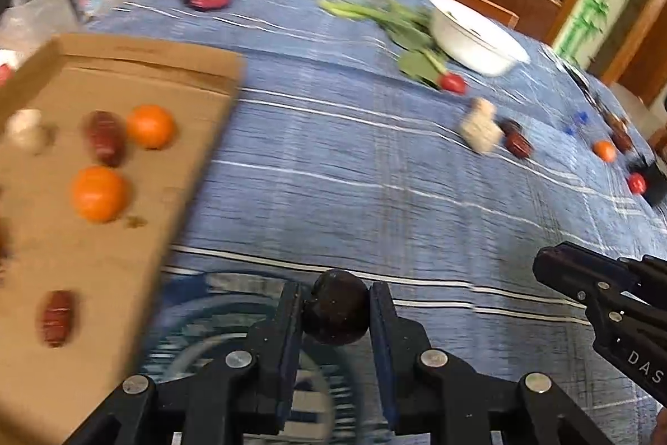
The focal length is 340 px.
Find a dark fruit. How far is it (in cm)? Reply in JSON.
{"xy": [336, 314], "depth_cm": 11.3}
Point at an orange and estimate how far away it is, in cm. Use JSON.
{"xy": [99, 192], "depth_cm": 16.1}
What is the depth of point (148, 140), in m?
0.202
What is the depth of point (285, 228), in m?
0.208
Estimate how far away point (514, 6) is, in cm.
77.5
